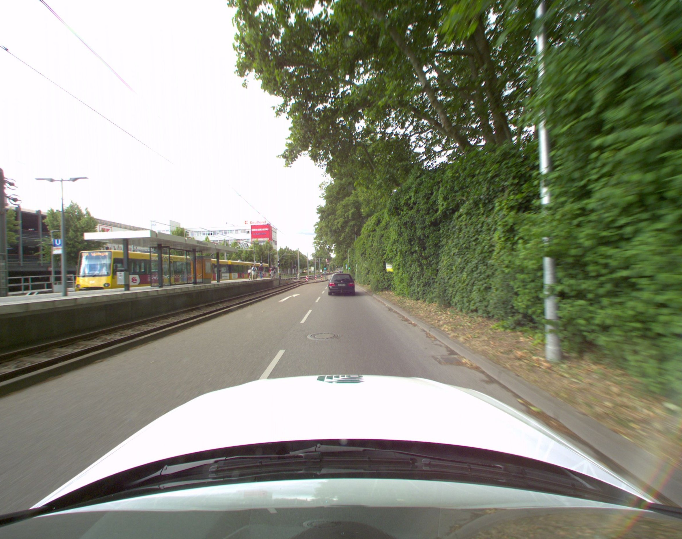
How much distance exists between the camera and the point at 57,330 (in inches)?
316

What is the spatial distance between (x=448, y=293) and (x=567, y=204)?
16.7ft

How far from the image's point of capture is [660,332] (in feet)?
9.40

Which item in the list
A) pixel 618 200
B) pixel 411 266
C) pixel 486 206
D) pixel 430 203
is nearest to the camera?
pixel 618 200

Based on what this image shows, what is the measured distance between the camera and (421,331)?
7145 mm

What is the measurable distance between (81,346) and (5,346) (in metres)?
1.64

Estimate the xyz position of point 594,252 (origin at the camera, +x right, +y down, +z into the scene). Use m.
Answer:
(2.82, -0.19, 3.16)

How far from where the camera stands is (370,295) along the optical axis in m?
18.2

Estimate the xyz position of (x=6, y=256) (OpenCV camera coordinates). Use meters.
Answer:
(-16.47, -0.63, 13.51)

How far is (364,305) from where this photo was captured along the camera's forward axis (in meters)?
13.0

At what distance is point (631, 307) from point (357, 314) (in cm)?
750

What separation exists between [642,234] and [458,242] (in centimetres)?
549

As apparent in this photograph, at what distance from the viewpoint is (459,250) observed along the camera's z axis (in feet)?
26.0

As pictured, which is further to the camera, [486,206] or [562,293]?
[486,206]

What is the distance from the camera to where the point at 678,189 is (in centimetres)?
229

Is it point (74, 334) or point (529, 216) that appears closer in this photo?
point (529, 216)

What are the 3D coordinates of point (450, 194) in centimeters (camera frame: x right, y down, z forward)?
(310, -210, 797)

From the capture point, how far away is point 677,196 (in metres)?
2.32

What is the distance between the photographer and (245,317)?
9807 millimetres

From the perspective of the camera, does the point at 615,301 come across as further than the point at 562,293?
No

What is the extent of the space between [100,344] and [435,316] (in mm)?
9044

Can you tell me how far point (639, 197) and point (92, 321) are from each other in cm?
1302

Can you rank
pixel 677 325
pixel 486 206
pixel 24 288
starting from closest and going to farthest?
pixel 677 325 → pixel 486 206 → pixel 24 288
